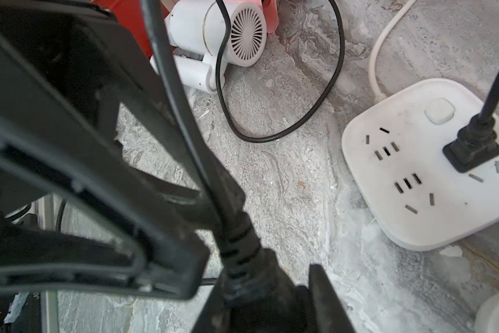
Operator: Give the distance from the end effector fingertips to the black plug seen at (259,301). In mm, please. No need to be exact.
Robot: Approximately 30 millimeters
